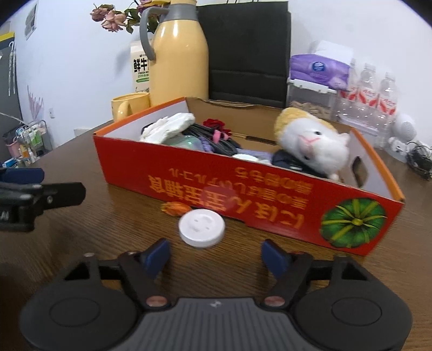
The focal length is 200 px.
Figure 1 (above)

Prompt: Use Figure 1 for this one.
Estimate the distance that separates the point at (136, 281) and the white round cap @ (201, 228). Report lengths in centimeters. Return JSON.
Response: {"estimate_cm": 10.7}

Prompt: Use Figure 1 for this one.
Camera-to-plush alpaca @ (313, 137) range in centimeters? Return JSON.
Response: {"estimate_cm": 16.5}

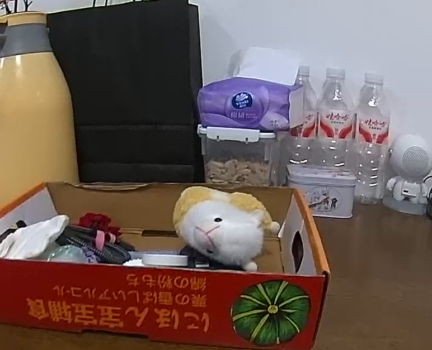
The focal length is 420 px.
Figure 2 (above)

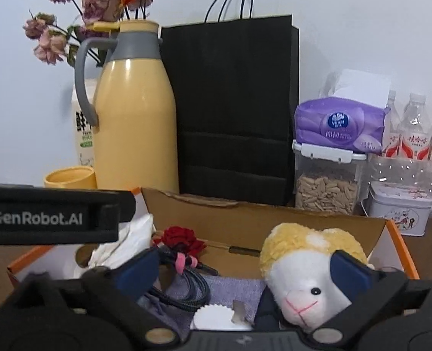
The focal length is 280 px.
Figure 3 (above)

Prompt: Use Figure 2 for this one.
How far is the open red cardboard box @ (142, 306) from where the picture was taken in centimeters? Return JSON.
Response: {"estimate_cm": 29.6}

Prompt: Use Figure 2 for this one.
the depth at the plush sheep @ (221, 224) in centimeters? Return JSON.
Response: {"estimate_cm": 33.8}

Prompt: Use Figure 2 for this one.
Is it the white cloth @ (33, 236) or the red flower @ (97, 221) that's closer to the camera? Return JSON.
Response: {"estimate": "white cloth"}

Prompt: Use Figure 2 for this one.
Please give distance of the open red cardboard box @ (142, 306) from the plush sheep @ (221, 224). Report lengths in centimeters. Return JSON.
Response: {"estimate_cm": 9.2}

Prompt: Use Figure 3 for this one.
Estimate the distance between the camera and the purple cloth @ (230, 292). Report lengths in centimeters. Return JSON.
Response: {"estimate_cm": 26.8}

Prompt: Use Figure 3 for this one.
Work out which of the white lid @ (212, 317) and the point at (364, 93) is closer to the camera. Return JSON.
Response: {"estimate": "white lid @ (212, 317)"}

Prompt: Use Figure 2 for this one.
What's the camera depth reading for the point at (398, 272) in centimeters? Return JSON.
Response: {"estimate_cm": 43.9}

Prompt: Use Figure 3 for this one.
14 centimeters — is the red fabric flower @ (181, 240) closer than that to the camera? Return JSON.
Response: {"estimate": false}

